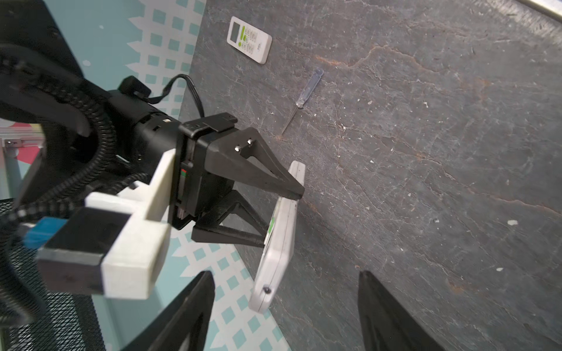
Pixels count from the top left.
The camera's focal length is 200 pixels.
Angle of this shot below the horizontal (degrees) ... 48°
